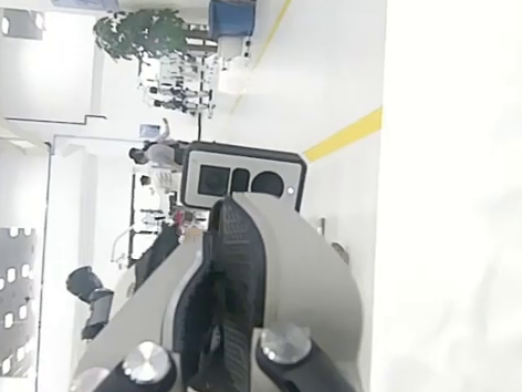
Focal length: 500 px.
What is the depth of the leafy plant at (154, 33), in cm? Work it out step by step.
Real size ≈ 111.8 cm
Endpoints: (98, 43), (189, 28)
Apparent size = √((189 − 98)² + (43 − 28)²) = 92 px
Depth = focal length × real size / apparent size = 500 × 111.8 / 92 = 607.6 cm
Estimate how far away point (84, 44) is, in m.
7.05
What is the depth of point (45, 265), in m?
7.12
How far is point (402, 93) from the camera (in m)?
0.47
